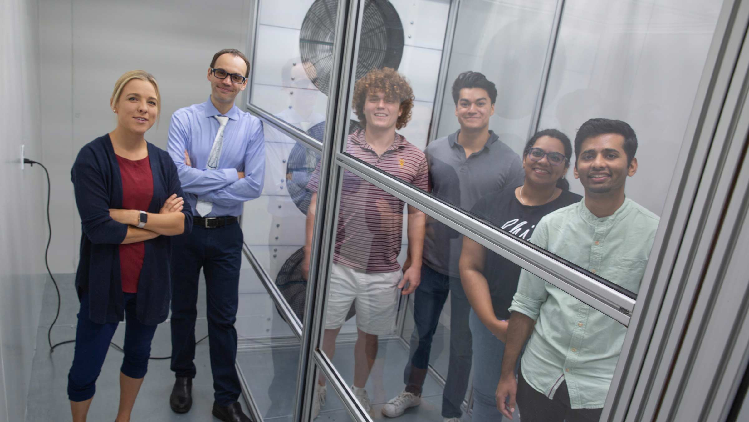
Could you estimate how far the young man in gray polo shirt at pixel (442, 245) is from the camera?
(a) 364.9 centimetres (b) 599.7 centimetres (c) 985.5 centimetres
a

